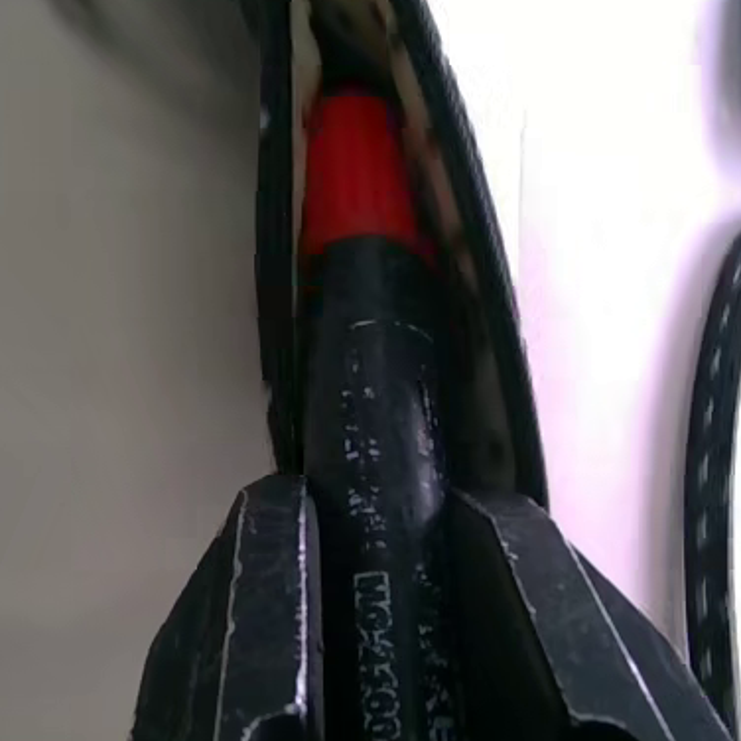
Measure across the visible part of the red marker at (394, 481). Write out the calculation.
True size ≈ 1.5 cm
Opposite edges: (312, 487), (443, 478)
Apparent size = sqrt((443 - 312)^2 + (487 - 478)^2) = 131 px
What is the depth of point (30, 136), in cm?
14.9
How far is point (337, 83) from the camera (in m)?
0.113
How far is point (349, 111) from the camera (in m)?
0.110
